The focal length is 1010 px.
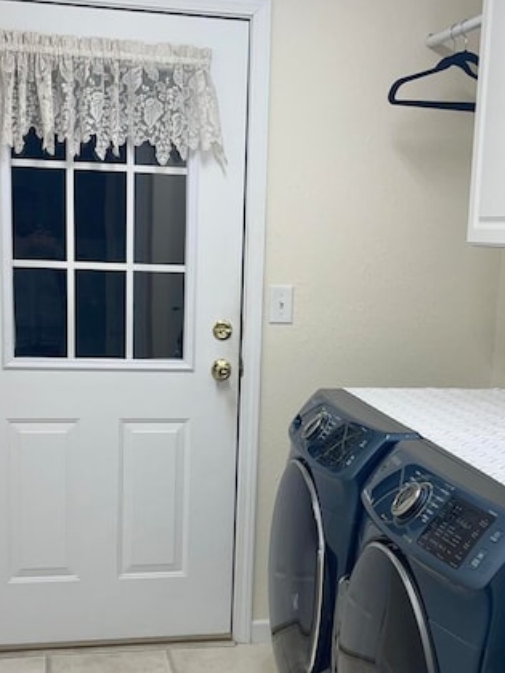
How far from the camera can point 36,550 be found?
124 inches

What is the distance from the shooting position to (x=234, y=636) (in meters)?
3.29

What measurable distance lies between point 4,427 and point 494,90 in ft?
5.61

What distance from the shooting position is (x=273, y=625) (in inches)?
104

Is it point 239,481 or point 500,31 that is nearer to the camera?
point 500,31

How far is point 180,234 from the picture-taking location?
313 cm

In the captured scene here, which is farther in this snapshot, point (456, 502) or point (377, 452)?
point (377, 452)

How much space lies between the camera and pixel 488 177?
106 inches

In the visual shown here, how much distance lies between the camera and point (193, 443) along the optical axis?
320cm

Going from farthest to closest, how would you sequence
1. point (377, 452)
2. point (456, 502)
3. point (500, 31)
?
point (500, 31)
point (377, 452)
point (456, 502)

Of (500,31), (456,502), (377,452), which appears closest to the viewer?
(456,502)

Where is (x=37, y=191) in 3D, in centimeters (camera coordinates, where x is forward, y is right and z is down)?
(305, -63, -42)

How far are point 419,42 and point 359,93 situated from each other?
245 mm

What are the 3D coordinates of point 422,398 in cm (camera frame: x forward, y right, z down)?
(267, 45, 16)

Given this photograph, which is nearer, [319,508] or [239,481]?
[319,508]

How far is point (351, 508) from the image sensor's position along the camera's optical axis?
82.3 inches

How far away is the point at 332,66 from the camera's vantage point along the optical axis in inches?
124

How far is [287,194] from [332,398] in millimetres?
832

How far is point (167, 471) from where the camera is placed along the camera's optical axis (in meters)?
3.20

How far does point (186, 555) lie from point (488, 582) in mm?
1918

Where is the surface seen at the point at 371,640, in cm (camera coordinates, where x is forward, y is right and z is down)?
(178, 21, 55)

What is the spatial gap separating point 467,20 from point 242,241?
920mm

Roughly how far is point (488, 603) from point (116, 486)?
1913mm
